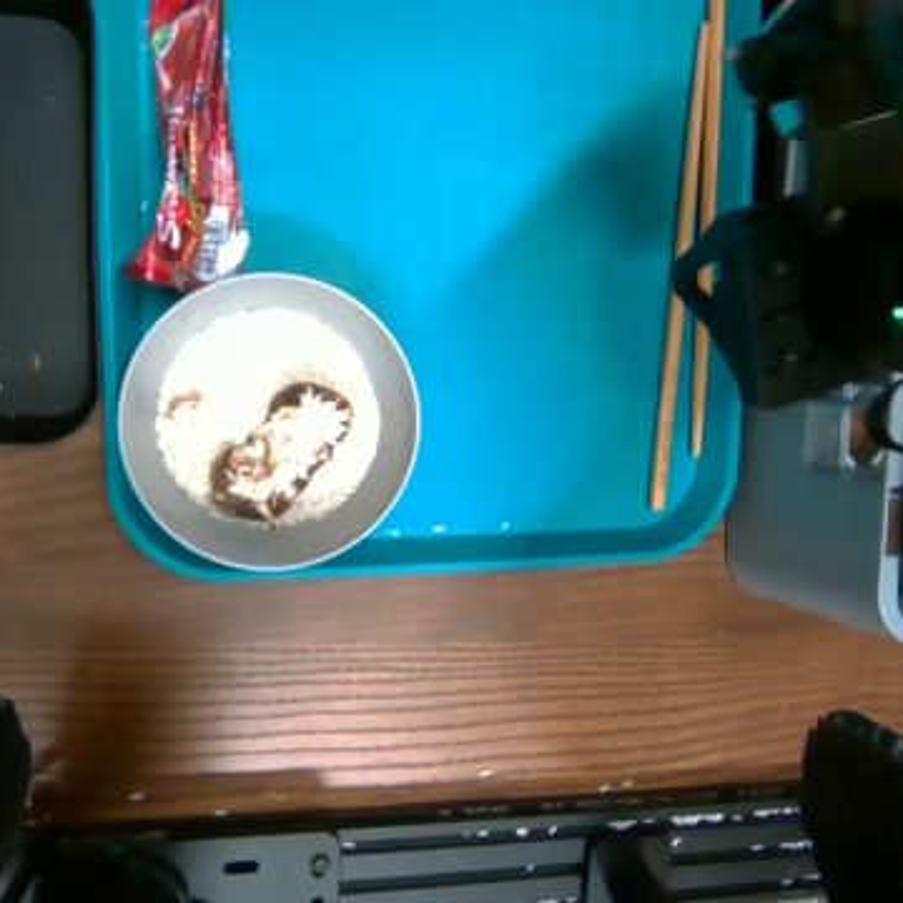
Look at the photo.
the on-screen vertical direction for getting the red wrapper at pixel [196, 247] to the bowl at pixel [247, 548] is down
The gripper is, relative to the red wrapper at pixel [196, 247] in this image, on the right.
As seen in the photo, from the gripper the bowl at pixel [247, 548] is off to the left.
